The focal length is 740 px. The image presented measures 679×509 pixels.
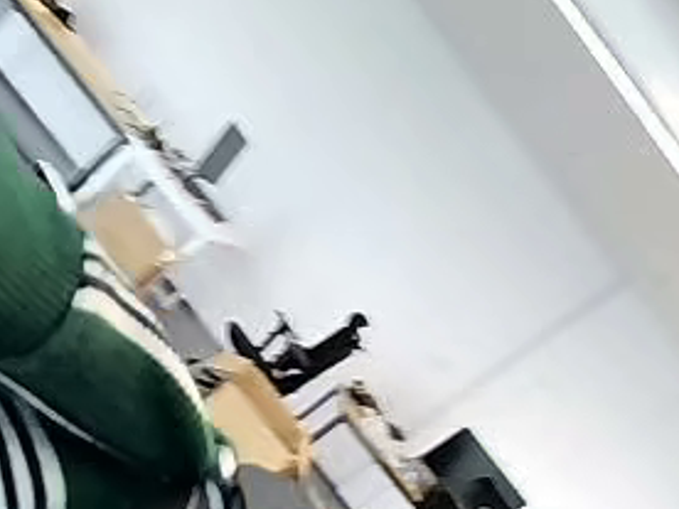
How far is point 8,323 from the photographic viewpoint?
0.08m

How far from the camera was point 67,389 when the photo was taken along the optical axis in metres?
0.08

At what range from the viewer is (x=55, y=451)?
8.4 centimetres

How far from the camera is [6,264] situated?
0.243 ft

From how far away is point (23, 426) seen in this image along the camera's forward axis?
0.08 meters

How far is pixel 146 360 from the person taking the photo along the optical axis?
0.268 feet
